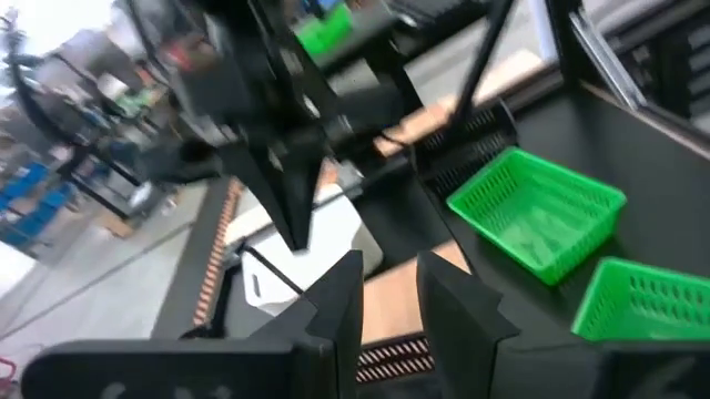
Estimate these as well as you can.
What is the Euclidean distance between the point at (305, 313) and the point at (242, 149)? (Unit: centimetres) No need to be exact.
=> 19
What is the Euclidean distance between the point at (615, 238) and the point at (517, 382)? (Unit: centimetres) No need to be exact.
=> 40
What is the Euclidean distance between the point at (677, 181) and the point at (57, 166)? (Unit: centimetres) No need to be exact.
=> 433
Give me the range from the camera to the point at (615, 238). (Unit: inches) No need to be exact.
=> 14
